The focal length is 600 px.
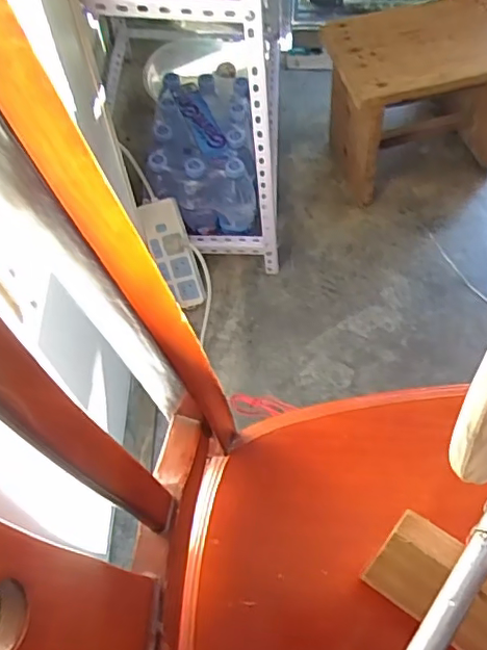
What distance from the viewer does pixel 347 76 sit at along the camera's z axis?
1011mm

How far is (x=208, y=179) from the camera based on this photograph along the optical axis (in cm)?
103.7

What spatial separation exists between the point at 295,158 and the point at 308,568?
981 millimetres

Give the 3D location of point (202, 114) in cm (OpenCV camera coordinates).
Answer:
(-7.1, -37.1, 109.7)

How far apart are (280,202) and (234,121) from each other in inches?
8.16

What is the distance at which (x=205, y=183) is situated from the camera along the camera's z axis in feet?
3.412

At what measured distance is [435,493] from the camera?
506mm

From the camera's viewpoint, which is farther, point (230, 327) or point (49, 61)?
point (230, 327)

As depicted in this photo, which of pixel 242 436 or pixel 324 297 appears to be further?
pixel 324 297

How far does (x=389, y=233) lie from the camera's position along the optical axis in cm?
118.2

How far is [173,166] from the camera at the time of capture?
1.049 metres

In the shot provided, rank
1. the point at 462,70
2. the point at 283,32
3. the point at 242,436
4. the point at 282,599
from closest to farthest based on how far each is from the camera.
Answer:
1. the point at 282,599
2. the point at 242,436
3. the point at 462,70
4. the point at 283,32

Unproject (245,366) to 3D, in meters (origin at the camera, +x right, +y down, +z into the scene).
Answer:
(0.004, 0.074, 1.047)

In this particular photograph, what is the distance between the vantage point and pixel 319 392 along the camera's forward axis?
1.022 metres

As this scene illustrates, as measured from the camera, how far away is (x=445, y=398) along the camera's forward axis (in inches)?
21.87

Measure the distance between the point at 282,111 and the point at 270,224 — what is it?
42.7 centimetres

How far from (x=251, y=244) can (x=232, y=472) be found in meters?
0.626

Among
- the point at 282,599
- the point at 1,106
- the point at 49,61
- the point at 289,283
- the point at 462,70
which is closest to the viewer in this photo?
the point at 1,106

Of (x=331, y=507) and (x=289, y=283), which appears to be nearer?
(x=331, y=507)

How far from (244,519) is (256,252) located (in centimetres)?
66.9

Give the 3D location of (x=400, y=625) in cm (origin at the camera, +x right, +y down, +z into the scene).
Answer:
(12.7, 24.4, 46.4)

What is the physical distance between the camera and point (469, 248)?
1172 millimetres

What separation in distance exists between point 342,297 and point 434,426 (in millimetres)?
591
